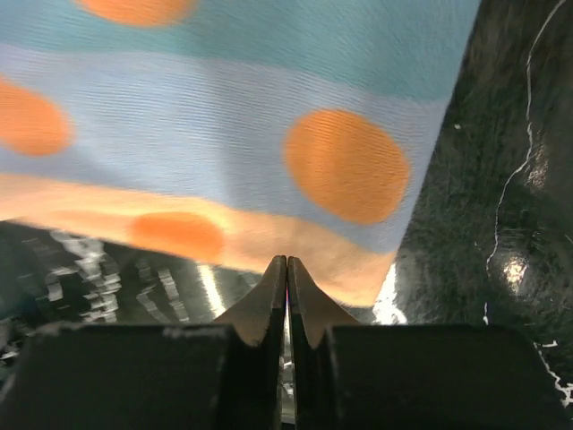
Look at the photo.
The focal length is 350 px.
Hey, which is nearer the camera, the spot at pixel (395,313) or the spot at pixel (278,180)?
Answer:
In the comparison between the spot at pixel (395,313) and the spot at pixel (278,180), the closer to the camera is the spot at pixel (278,180).
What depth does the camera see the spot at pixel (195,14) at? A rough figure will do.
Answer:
The spot at pixel (195,14) lies at roughly 4 inches from the camera.
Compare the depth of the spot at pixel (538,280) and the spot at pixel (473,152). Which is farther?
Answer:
Of the two, the spot at pixel (538,280) and the spot at pixel (473,152), the farther is the spot at pixel (538,280).
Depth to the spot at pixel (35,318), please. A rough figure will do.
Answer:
The estimated depth of the spot at pixel (35,318) from the camera is 11 inches.
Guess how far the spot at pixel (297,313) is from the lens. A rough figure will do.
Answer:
The spot at pixel (297,313) is at a depth of 3 inches.
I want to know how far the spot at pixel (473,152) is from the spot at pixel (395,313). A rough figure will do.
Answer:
The spot at pixel (473,152) and the spot at pixel (395,313) are 4 inches apart.
